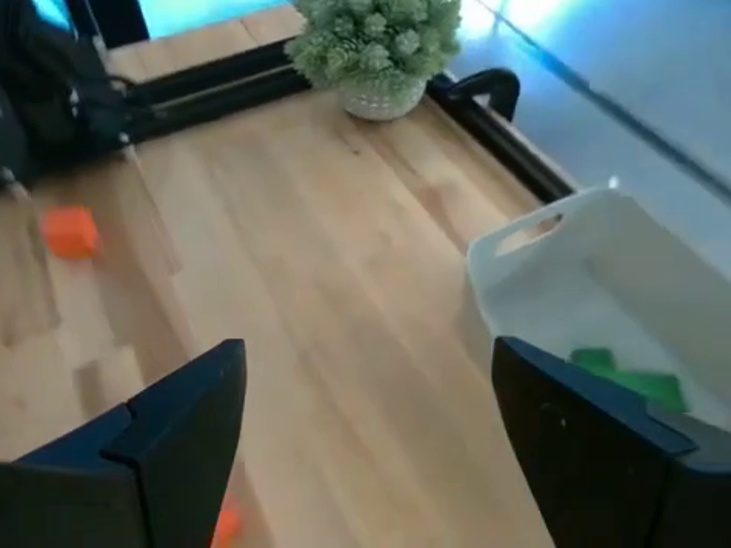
**Question:** Is the orange block seen at column 70, row 233 less than 0.8 metres away from the gripper tips or not? Yes or no?
**Answer:** Yes.

